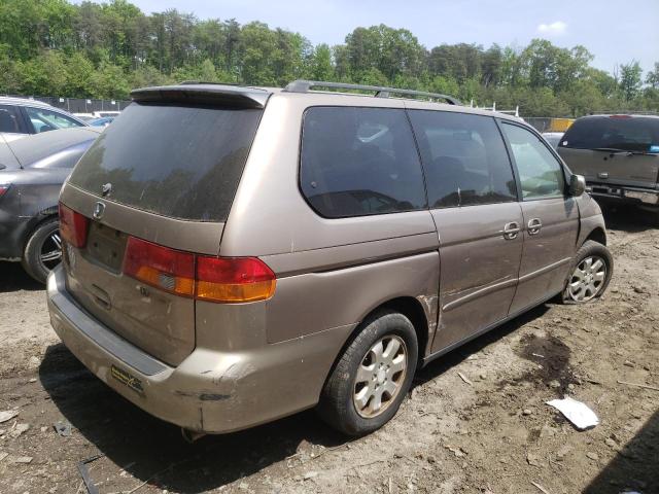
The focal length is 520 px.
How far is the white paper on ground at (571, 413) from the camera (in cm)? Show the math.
Endpoints: (546, 402), (599, 423)
Real size ≈ 35.9 cm
Size in the image = √((599 - 546)² + (423 - 402)²) = 57 px
Distance from the camera = focal length × real size / size in the image = 520 × 35.9 / 57 = 327.5 cm
